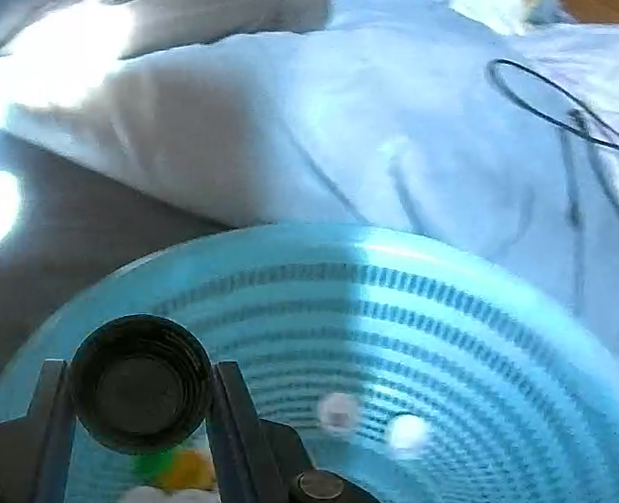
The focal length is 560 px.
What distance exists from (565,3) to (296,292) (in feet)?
3.87

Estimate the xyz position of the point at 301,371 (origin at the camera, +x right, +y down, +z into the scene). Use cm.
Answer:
(-0.3, 8.2, 38.7)

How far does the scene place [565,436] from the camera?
315 mm

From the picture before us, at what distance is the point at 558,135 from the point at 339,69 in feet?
0.85

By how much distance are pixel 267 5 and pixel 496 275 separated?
0.66 metres

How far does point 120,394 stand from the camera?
124mm

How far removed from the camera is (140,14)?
2.477 feet

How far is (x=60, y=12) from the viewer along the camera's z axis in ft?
2.48

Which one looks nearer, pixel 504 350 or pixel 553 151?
pixel 504 350

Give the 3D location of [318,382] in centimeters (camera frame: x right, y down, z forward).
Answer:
(0.9, 9.1, 38.9)

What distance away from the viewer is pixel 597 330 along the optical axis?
399mm

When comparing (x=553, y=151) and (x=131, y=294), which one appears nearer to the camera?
(x=131, y=294)

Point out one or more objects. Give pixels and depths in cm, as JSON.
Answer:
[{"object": "black cap", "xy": [141, 390], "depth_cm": 12.6}]

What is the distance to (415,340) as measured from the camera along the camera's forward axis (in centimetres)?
38.3

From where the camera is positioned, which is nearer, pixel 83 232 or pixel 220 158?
pixel 83 232

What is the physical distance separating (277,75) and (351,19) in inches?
11.51

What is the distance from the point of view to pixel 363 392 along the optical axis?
392 millimetres

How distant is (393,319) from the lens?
383mm
